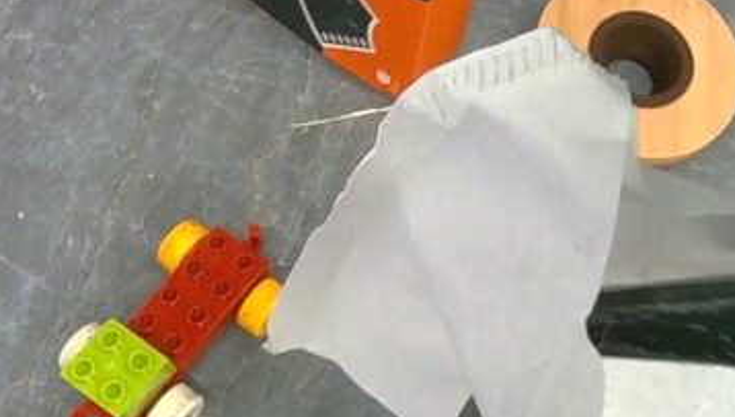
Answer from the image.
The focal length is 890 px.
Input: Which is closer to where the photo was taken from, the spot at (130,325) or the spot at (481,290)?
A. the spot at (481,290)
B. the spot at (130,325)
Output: A
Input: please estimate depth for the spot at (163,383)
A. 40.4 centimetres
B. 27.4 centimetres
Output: A
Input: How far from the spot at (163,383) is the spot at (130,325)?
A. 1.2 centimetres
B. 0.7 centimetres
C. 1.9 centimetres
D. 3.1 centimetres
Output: D
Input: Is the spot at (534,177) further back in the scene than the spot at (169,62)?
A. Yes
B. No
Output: B
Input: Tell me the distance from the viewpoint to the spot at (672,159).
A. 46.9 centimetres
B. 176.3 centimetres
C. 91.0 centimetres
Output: A
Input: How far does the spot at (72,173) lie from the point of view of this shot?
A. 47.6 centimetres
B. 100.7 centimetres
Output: A
